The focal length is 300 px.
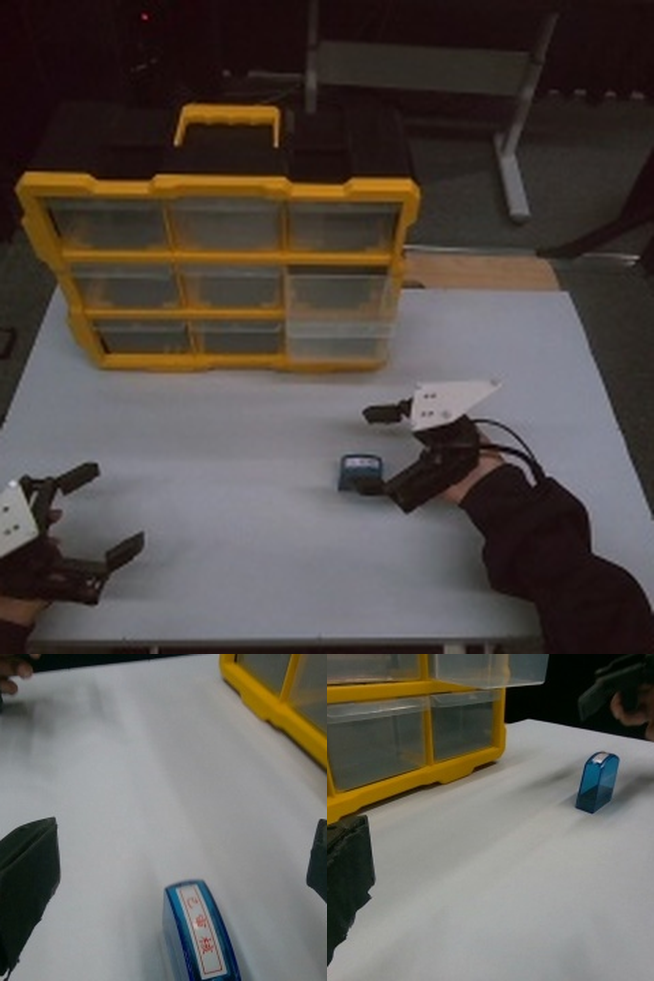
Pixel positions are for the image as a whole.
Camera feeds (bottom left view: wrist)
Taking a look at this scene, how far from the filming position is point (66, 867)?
8.21 inches

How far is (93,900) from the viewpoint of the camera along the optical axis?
191 millimetres

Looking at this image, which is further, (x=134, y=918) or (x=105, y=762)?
(x=105, y=762)

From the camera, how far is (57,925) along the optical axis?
179 millimetres

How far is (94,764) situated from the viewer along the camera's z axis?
0.946 ft

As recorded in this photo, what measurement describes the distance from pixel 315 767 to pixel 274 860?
0.119 m

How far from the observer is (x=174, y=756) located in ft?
0.967

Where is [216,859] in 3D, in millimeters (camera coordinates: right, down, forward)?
(37, 29, 211)

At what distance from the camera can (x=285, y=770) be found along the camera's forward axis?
276 mm

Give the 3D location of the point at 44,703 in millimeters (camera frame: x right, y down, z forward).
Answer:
(-154, -147, 375)

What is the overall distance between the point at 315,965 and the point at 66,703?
0.373 meters

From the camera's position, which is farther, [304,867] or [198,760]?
[198,760]

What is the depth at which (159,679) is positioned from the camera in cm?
41.9

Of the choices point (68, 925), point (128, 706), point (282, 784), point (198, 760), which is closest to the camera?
point (68, 925)

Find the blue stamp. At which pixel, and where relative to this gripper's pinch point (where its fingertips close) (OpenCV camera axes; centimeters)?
[199, 933], offset (0.9, 3.9, 0.4)

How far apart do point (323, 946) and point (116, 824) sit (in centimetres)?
15.8

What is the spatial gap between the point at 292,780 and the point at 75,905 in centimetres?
20.7

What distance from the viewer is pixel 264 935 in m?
0.174
